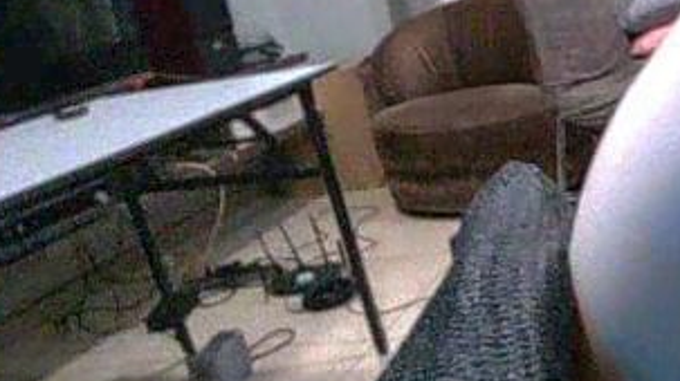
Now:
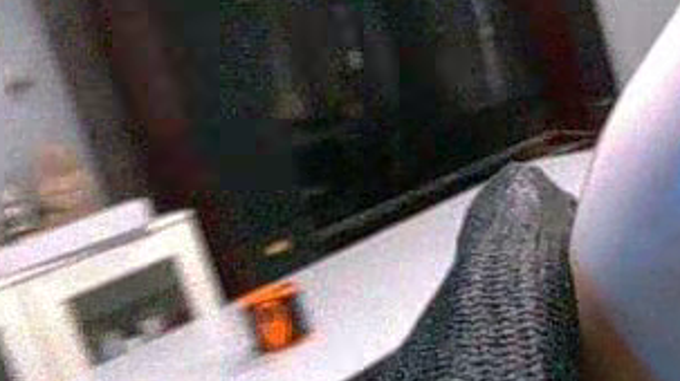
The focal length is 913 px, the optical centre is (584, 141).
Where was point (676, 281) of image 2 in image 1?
moved
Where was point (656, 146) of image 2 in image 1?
moved
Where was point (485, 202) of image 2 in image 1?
on the gripper
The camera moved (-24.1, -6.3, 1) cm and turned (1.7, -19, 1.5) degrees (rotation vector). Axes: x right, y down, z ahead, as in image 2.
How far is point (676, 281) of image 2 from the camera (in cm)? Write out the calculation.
Match in image 1: it moved, so can't triangulate
Depth ≈ 7.0 cm
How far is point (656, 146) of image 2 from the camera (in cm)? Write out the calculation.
Match in image 1: it moved, so can't triangulate
Depth ≈ 7.0 cm
